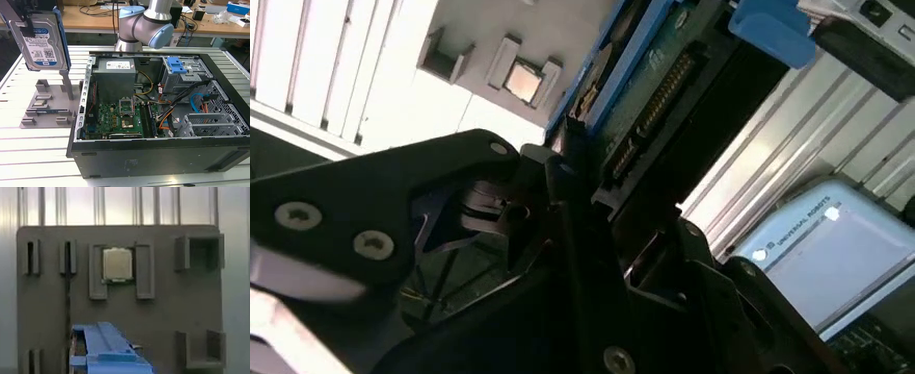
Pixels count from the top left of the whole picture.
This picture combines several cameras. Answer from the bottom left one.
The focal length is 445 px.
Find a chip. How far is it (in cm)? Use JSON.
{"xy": [116, 265], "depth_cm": 44.2}
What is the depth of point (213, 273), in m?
0.45
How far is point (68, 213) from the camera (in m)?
0.46
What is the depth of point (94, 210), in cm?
45.9
